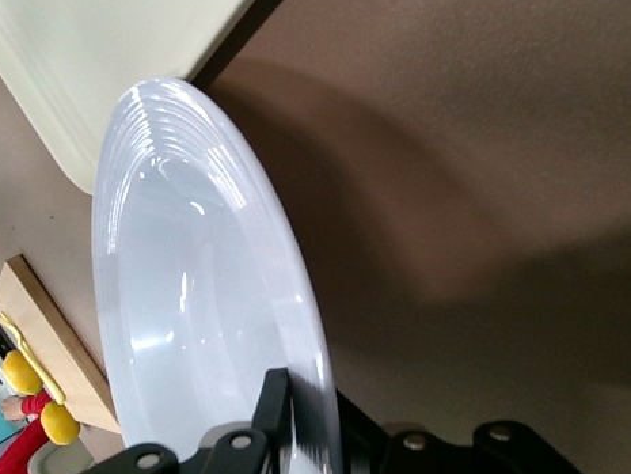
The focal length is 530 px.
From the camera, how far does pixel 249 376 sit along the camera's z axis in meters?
0.242

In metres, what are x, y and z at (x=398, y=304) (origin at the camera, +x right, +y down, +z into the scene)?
(0.029, 0.023, 0.183)

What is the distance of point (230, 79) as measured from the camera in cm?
18.7

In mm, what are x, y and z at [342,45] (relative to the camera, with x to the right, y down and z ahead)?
(8, -54, 145)

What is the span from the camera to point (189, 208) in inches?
8.92

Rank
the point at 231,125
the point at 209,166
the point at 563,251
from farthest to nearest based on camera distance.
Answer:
the point at 209,166 > the point at 231,125 > the point at 563,251

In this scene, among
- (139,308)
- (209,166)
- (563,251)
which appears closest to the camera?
(563,251)

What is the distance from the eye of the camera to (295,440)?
153 mm

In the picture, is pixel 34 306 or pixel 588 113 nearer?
pixel 588 113

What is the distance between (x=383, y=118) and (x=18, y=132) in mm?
349

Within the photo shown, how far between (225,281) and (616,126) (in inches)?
6.65

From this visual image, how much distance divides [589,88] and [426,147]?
4.6 centimetres

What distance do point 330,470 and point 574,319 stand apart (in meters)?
0.075

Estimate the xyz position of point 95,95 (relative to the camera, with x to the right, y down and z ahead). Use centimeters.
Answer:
(-10.9, -7.0, 26.2)

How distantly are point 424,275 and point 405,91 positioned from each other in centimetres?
5.9

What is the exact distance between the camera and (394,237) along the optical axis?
6.59 inches

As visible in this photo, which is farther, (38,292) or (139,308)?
(38,292)

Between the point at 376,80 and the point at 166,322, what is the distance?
18.1cm

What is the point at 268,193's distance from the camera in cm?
14.1

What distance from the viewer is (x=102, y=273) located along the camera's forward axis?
0.914 feet

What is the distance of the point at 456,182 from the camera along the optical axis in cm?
14.1

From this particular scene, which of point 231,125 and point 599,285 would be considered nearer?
point 599,285

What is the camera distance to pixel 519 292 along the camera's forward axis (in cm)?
14.4
